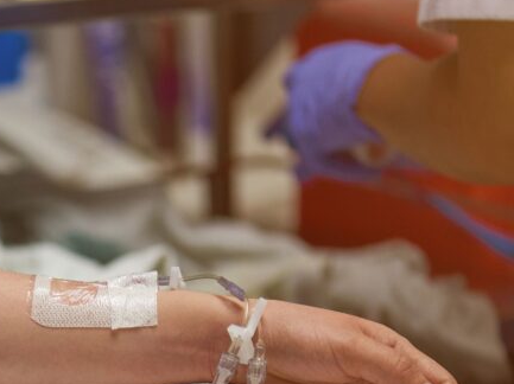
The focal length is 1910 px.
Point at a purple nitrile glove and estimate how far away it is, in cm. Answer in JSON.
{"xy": [330, 110], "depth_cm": 160.9}
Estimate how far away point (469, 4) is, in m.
1.31
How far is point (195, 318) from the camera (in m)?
1.16
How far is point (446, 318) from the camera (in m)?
1.75
